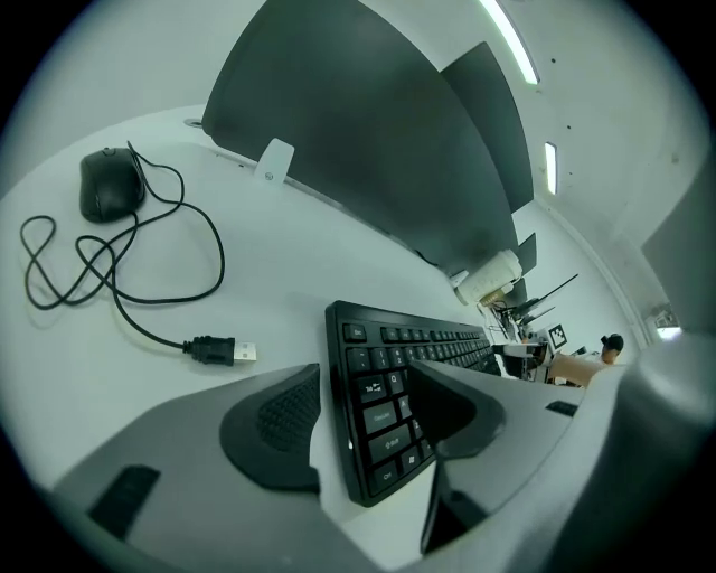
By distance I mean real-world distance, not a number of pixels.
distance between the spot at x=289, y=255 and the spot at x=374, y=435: 15.7 centimetres
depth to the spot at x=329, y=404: 10.7 centimetres
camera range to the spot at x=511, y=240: 41.4 centimetres
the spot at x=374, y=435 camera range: 8.3 centimetres
